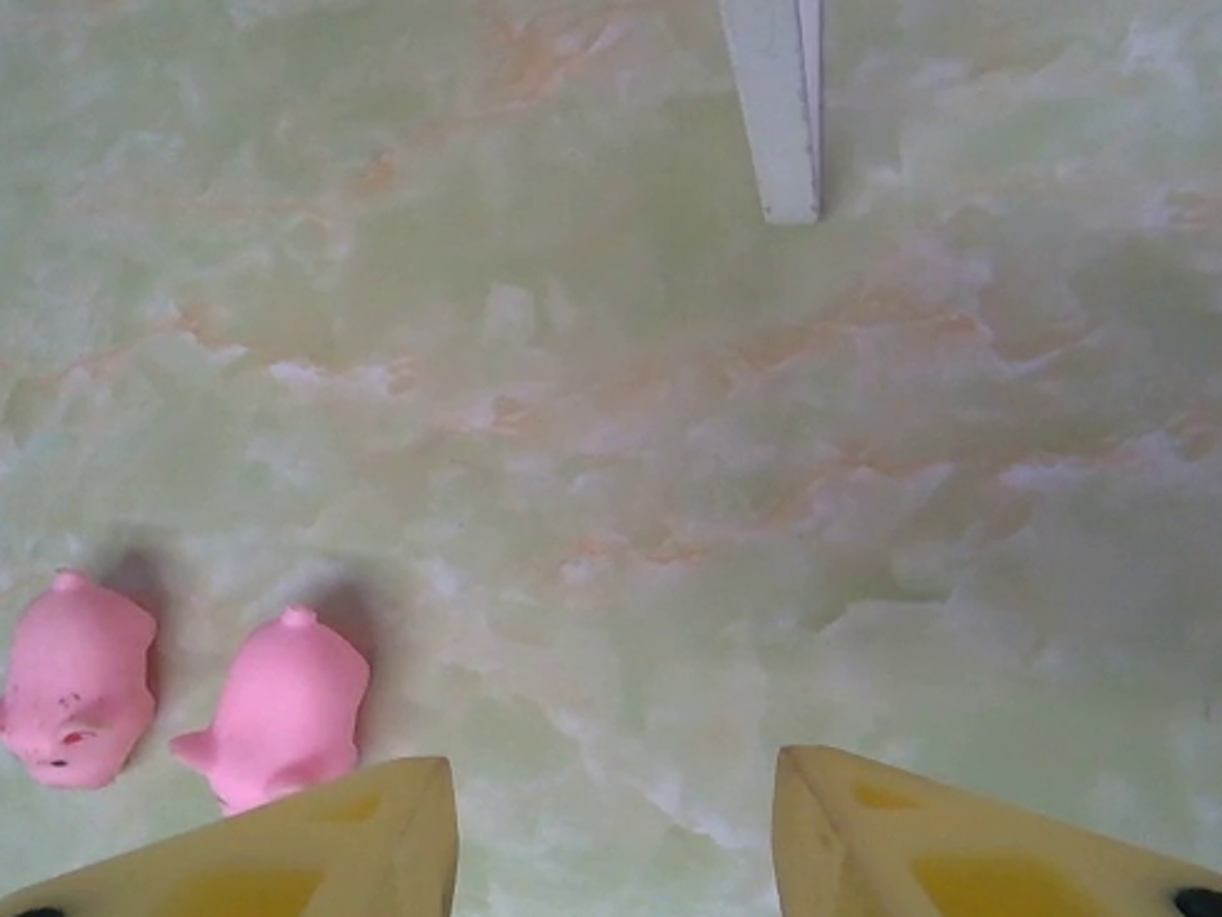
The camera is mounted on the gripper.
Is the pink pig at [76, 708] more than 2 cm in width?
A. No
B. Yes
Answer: B. Yes
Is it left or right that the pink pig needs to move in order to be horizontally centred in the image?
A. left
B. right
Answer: B. right
